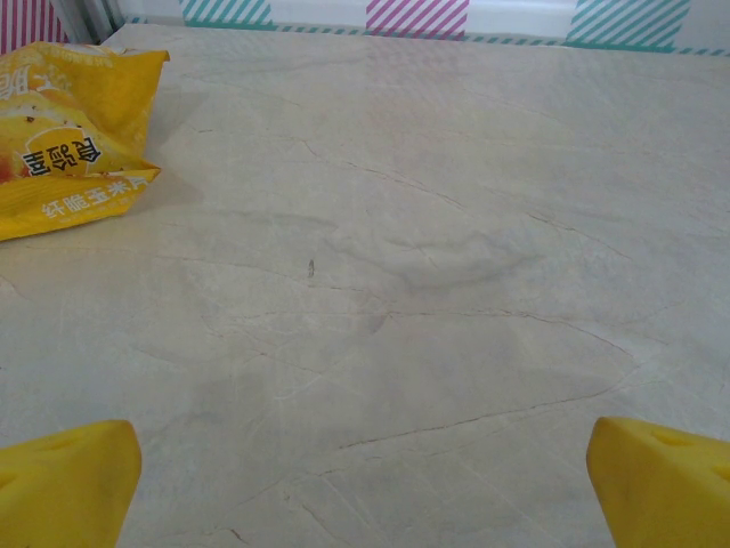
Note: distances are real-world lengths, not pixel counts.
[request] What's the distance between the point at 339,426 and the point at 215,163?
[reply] The vector from the point at 339,426 to the point at 215,163 has a length of 174 mm.
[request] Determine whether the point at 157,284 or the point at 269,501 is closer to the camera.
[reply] Out of the point at 157,284 and the point at 269,501, closest to the camera is the point at 269,501.
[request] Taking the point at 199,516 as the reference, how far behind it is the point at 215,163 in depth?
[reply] Measured from the camera, the point at 215,163 sits behind the point at 199,516 by 122 mm.
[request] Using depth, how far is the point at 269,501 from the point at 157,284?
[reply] Going straight from the point at 269,501 to the point at 157,284 covers 109 mm.
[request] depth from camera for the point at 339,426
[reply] From where the picture was taken, the point at 339,426 is about 157 mm away.
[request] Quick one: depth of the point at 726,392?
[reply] The range from the camera to the point at 726,392 is 164 mm.
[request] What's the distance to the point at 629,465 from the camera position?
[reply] The camera is separated from the point at 629,465 by 80 mm.
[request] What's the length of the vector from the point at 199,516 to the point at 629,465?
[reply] The segment joining the point at 199,516 and the point at 629,465 has a length of 121 mm.
